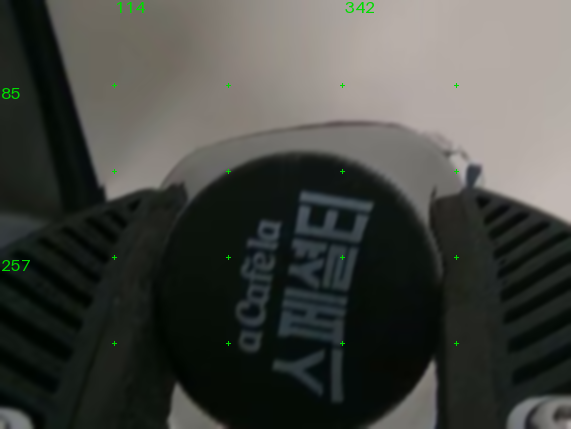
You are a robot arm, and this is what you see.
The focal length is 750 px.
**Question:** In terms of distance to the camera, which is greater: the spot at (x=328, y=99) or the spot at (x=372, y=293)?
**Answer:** spot at (x=328, y=99)

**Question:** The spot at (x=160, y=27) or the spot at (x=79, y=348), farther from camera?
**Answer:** spot at (x=160, y=27)

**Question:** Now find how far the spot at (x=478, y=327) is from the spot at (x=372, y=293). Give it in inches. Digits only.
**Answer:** 0.6

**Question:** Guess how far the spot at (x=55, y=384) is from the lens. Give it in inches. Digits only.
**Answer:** 3.2

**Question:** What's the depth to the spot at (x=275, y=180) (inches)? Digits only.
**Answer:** 3.7

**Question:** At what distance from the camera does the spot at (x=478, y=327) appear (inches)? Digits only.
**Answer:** 3.3

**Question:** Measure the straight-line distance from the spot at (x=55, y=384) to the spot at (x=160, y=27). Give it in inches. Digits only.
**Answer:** 9.9

